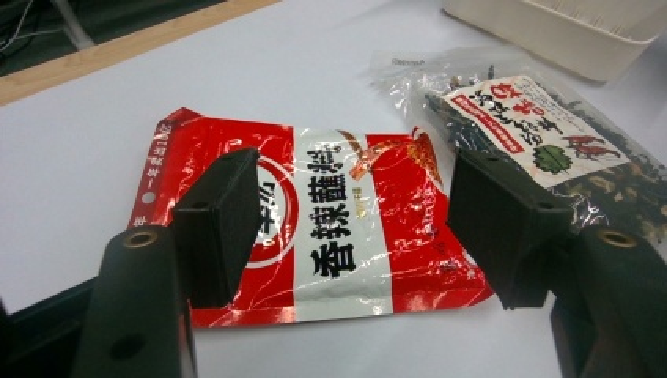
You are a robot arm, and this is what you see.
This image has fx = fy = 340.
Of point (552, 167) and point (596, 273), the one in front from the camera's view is point (596, 273).
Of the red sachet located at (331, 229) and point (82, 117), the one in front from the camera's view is the red sachet located at (331, 229).
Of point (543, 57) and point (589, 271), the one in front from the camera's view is point (589, 271).
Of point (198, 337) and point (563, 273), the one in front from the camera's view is point (563, 273).
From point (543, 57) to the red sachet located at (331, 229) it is 324 mm.
